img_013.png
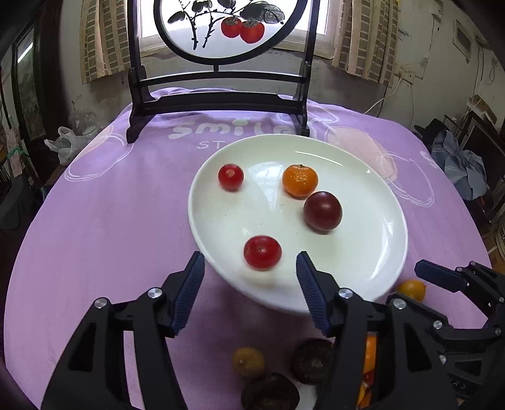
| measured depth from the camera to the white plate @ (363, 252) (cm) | 18.4 |
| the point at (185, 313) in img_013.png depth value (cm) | 7.7 |
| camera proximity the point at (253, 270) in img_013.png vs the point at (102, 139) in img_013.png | point at (253, 270) in img_013.png |
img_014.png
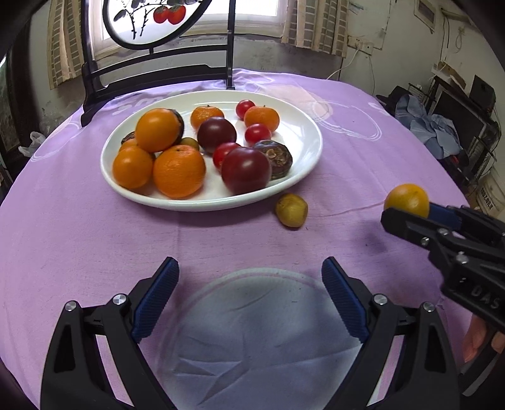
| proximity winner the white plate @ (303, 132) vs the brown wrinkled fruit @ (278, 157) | brown wrinkled fruit |
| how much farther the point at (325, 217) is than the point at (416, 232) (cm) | 8.6 |
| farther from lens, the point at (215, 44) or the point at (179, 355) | point at (215, 44) |
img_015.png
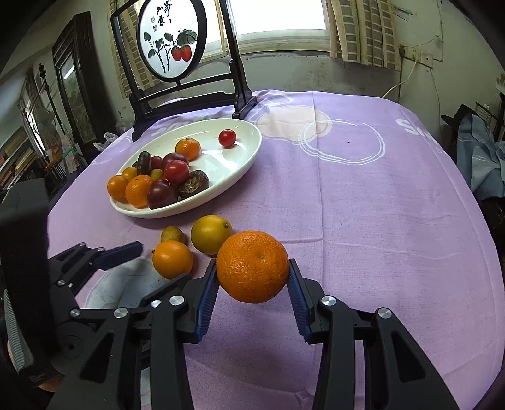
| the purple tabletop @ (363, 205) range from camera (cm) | 19.1 |
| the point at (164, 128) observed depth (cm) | 45.8 |
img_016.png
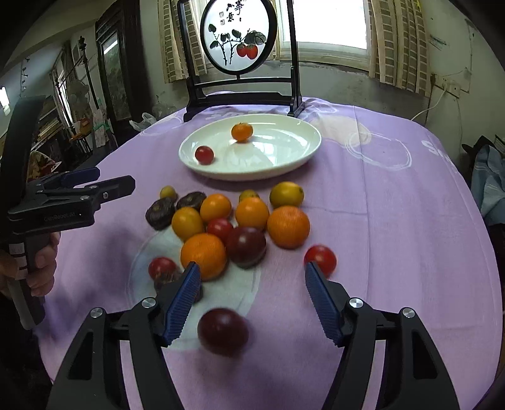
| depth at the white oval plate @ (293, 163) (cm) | 24.9 |
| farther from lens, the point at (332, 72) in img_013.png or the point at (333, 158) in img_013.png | point at (332, 72) in img_013.png |
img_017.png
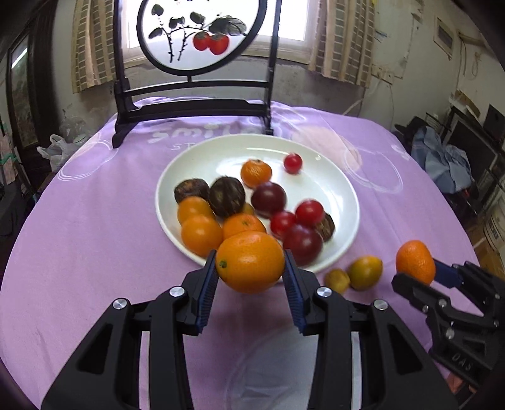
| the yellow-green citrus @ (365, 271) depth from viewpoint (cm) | 16.2 |
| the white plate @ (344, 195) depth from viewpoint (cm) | 24.3 |
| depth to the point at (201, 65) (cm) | 30.0 |
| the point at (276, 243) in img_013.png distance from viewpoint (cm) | 16.1 |
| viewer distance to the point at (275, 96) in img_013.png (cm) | 33.7 |
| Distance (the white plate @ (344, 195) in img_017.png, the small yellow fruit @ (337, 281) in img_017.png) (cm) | 12.6 |
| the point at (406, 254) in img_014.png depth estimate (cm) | 14.4 |
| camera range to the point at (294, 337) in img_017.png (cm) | 14.4 |
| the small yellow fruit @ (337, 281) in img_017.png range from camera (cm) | 16.5 |
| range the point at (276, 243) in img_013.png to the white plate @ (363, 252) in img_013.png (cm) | 10.8 |
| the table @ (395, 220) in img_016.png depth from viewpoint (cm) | 20.3 |
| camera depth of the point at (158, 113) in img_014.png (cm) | 13.0 |
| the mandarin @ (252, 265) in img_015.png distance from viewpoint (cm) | 10.0 |
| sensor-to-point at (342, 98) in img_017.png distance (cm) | 88.4 |
